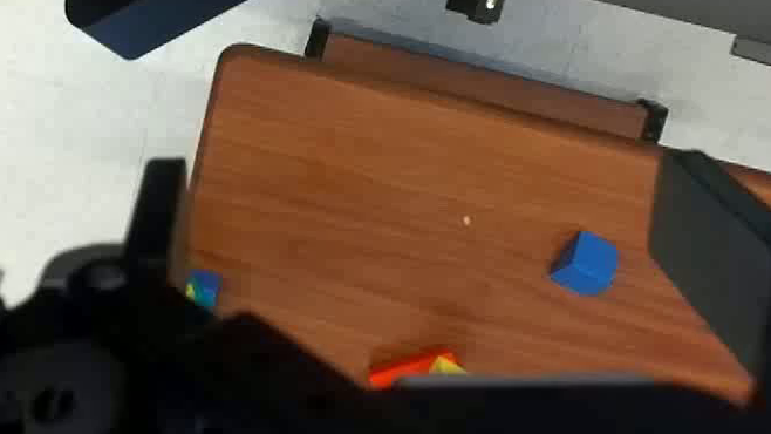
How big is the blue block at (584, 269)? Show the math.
True size ≈ 4.1 cm
Endpoints: (573, 291), (601, 238)
Apparent size = √((601 - 573)² + (291 - 238)²) = 60 px
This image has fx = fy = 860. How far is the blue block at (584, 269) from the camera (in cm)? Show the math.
Depth = focal length × true size / apparent size = 860 × 4.1 / 60 = 58.8 cm
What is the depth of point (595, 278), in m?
0.57
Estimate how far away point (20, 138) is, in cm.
139.7
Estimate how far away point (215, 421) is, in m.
0.09
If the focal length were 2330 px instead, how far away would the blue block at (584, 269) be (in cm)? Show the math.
Depth = focal length × true size / apparent size = 2330 × 4.1 / 60 = 159.2 cm
